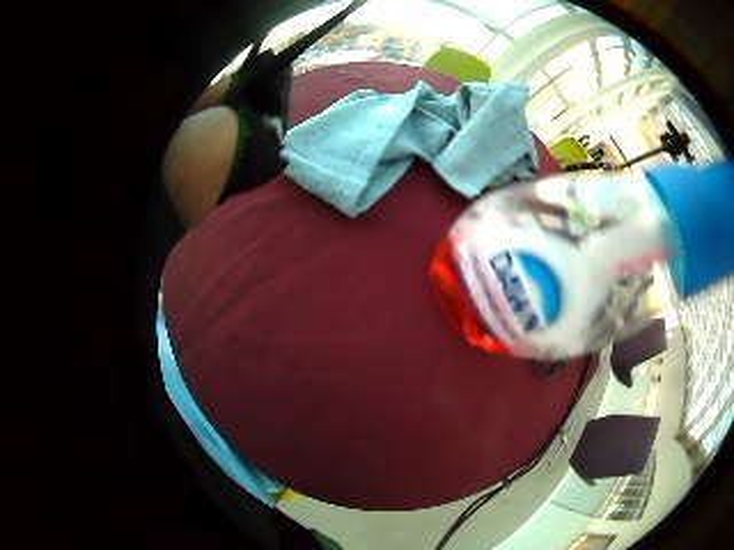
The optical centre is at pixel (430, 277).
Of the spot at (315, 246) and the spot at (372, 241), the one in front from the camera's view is the spot at (315, 246).
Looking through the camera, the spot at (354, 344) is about 13 centimeters away.
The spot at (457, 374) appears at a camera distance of 15 centimeters.
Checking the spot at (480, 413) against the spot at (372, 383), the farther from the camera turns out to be the spot at (480, 413).
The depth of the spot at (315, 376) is 11 centimeters.
